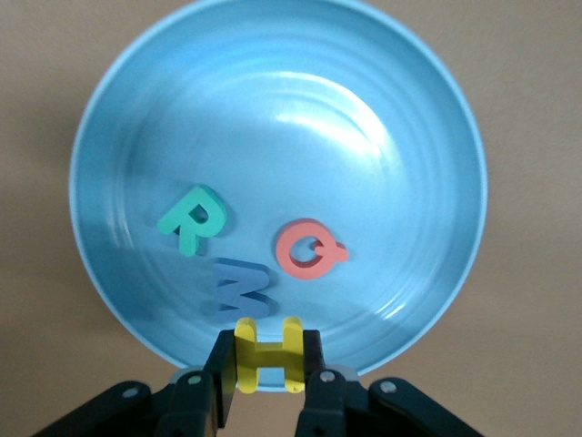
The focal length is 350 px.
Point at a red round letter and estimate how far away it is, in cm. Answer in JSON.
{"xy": [307, 248], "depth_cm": 19.0}
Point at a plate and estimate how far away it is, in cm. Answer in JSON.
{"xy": [300, 119], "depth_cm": 17.5}
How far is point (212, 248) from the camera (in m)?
0.191
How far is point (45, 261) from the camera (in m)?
0.193
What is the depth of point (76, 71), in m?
0.167
